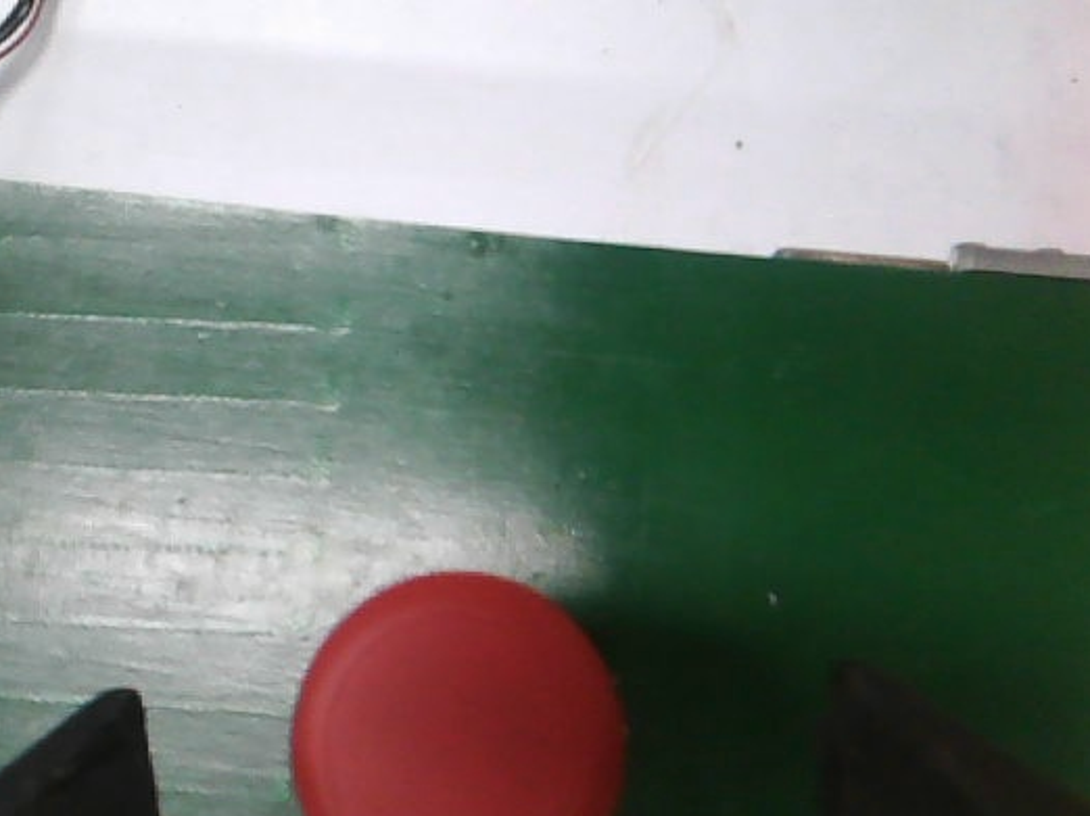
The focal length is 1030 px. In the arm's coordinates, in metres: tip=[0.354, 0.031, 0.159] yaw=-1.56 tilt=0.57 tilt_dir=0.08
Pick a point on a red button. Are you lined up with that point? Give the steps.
Red button: pixel (462, 725)
Spot straight below the gripper: (502, 759)
Error right in the picture ≈ -0.004 m
Error up in the picture ≈ 0.004 m
Picture right, in the arm's axes = (cos(yaw), sin(yaw)) = (cos(-1.56), sin(-1.56)) = (0.011, -1.000)
Picture up, in the arm's axes = (-sin(yaw), cos(yaw)) = (1.000, 0.011)
Move = error right × picture right + error up × picture up = -0.004 × (0.011, -1.000) + 0.004 × (1.000, 0.011) = (0.004, 0.004) m
Goal = tip + move = (0.354, 0.031) + (0.004, 0.004) = (0.358, 0.035) m
Distance to move = √(0.004² + 0.004²) = 0.006 m
Lined up (within 0.02 m)? 0.006 < 0.02, so yes
